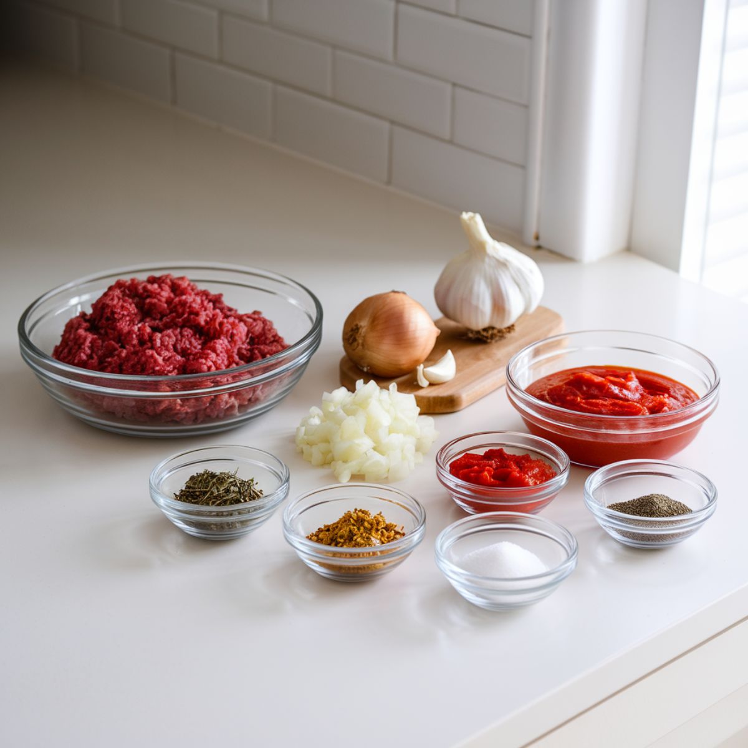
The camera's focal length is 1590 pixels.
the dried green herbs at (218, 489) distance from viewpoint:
42.7 inches
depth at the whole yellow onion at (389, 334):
48.6 inches
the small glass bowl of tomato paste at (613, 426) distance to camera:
44.1 inches
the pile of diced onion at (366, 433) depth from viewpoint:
45.3 inches
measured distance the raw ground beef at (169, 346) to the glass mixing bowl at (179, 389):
1.9 inches
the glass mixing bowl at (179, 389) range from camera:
45.5 inches
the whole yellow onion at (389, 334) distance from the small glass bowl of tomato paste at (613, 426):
8.1 inches
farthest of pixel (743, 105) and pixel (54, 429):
Pixel (743, 105)
